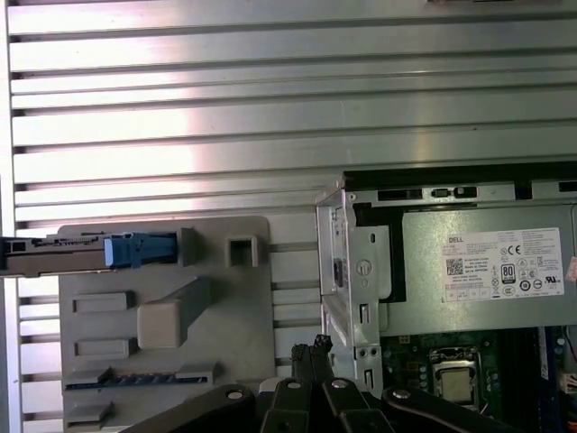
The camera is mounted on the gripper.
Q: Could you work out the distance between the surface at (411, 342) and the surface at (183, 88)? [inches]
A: 14.0 in.
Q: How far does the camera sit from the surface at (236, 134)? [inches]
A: 15.0 in.
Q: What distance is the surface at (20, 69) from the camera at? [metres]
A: 0.376 m.
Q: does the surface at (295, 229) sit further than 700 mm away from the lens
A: Nope.
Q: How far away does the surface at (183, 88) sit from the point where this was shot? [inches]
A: 15.0 in.
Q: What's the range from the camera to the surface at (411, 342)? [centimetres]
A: 35.7 cm.
